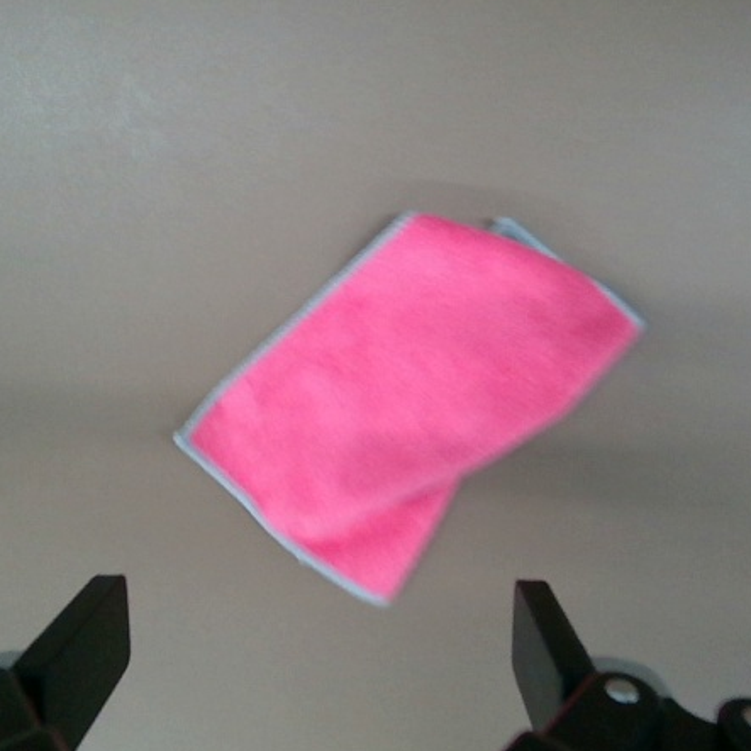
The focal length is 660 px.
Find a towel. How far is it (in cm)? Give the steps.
Position in the image: (458, 336)
Opposite edges: (268, 532), (540, 242)
Apparent span = √((540 − 268)² + (532 − 242)²) = 398 px
Actual span ≈ 23.0 cm
Distance = focal length × actual span / apparent span = 660 × 23.0 / 398 = 38.1 cm
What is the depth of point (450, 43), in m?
0.33
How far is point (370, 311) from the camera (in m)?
0.36
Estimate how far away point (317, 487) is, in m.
0.38
